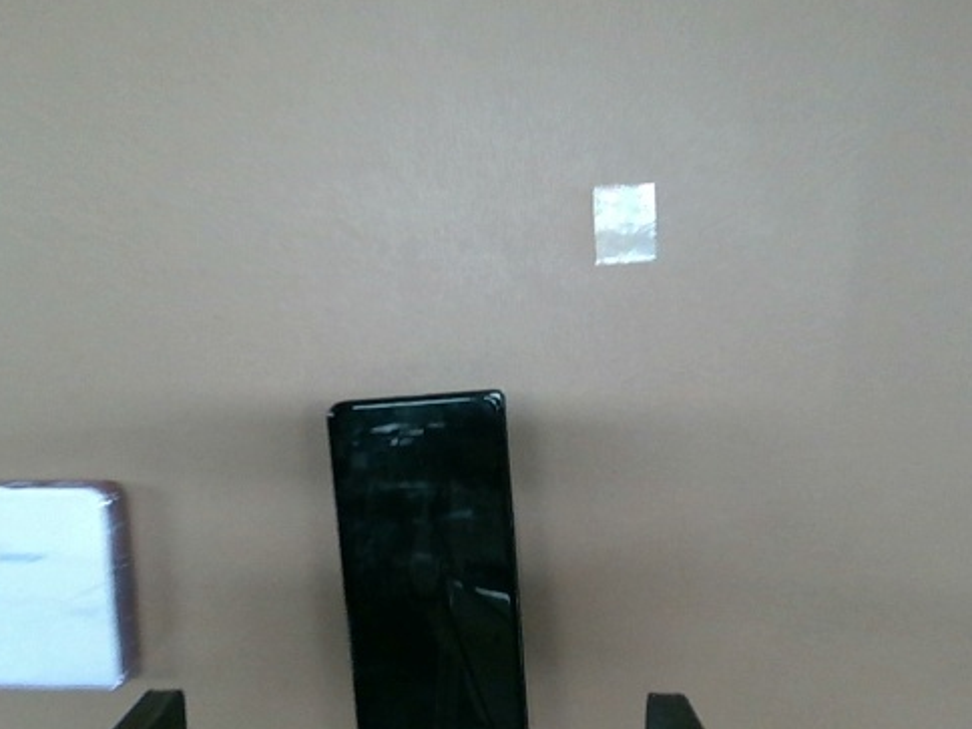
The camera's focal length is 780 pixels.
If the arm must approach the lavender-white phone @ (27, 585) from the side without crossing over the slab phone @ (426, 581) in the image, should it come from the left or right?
Left

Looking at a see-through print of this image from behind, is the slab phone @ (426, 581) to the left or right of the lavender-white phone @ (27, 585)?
Left

